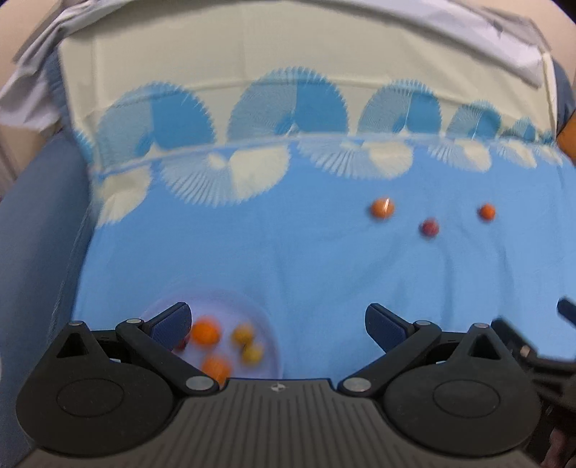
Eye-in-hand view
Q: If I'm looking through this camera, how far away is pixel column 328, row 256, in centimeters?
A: 39.7
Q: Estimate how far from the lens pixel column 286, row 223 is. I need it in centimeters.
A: 44.4
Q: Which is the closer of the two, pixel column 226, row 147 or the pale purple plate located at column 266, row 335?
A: pale purple plate located at column 266, row 335
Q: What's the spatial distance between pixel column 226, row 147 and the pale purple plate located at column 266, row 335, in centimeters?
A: 41.4
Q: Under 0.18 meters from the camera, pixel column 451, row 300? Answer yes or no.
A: No.
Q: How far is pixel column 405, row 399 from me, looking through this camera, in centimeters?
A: 5.1
